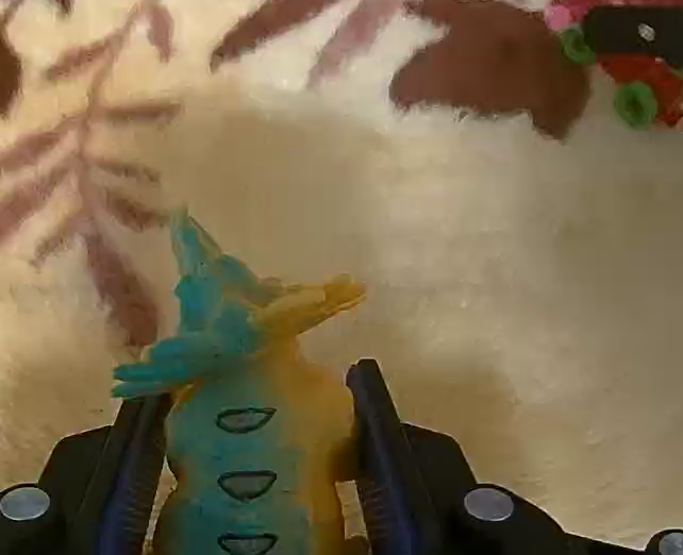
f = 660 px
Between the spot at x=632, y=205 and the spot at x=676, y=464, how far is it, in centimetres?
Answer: About 11.6cm.
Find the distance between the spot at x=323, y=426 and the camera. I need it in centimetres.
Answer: About 9.1cm.
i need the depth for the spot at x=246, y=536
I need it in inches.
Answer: About 3.1in.
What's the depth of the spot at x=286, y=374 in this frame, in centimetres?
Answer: About 9.4cm.
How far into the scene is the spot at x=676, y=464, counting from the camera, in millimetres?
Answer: About 154mm.
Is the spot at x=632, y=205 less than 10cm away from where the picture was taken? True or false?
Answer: False.
